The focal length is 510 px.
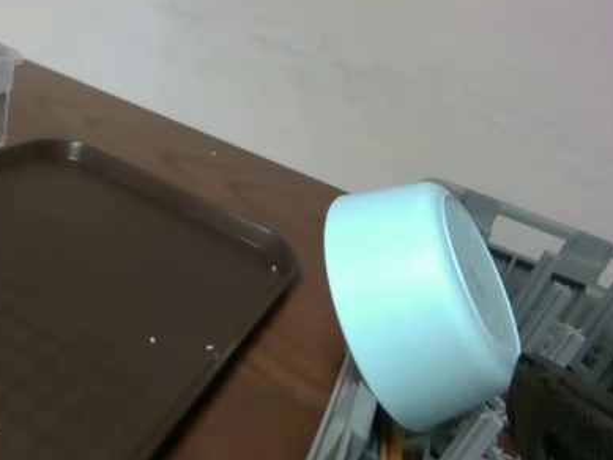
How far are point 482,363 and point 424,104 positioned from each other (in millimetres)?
421

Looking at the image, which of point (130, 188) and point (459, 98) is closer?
point (130, 188)

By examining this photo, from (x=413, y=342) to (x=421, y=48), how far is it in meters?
0.432

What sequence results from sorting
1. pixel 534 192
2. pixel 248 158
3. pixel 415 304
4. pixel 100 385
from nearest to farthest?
pixel 415 304 < pixel 100 385 < pixel 534 192 < pixel 248 158

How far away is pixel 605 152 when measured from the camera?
0.548m

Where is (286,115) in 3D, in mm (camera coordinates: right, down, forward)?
(-27, -142, 634)

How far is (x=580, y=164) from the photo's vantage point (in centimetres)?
55.9

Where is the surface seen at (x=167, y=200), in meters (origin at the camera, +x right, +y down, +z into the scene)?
(-0.136, -0.029, 0.488)

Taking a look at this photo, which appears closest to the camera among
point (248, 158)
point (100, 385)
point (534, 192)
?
point (100, 385)

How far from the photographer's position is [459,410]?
22.8 centimetres

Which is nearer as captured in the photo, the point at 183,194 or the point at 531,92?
the point at 183,194

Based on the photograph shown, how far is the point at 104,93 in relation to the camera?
0.696 metres

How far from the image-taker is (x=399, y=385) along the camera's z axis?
0.216m

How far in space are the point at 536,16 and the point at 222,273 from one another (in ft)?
1.292

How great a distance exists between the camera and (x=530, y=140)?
22.21 inches

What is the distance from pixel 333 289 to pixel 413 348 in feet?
0.129

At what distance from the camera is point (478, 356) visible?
0.686 ft

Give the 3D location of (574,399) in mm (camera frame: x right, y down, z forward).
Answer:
(40, 26, 83)

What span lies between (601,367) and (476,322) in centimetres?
29.0

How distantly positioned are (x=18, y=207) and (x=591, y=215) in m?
0.568

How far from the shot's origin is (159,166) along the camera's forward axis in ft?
1.825

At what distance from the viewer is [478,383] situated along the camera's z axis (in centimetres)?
21.5

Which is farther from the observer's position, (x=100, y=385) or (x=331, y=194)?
(x=331, y=194)
